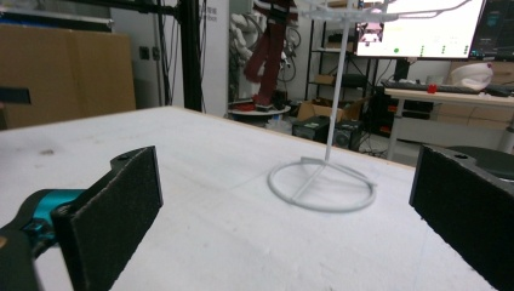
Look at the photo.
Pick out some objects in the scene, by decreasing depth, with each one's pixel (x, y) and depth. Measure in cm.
1. cardboard box: [320, 79]; 321.9 cm
2. cardboard box: [329, 45]; 319.3 cm
3. cardboard box: [347, 110]; 260.6 cm
4. cardboard box: [68, 74]; 166.8 cm
5. white desk: [426, 131]; 166.2 cm
6. computer monitor: [433, 29]; 143.9 cm
7. black keyboard: [495, 90]; 128.6 cm
8. white desk: [220, 224]; 26.0 cm

